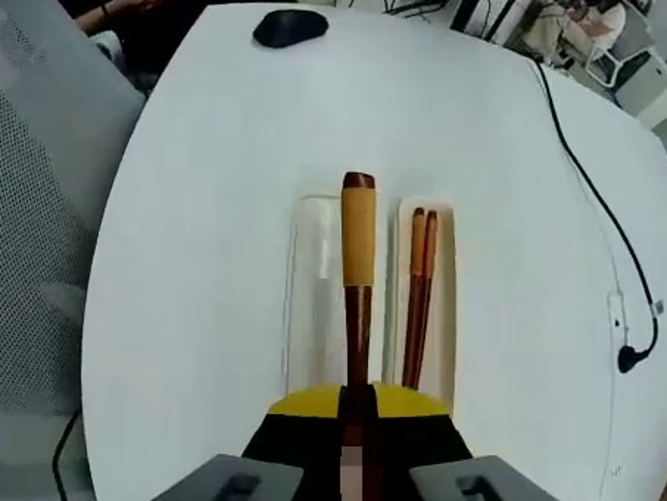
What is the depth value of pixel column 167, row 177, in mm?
256
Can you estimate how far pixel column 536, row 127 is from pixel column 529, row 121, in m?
0.014
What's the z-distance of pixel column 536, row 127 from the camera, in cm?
34.6
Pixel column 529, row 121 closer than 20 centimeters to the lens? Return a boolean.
False
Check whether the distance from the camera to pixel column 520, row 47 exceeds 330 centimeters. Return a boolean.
False
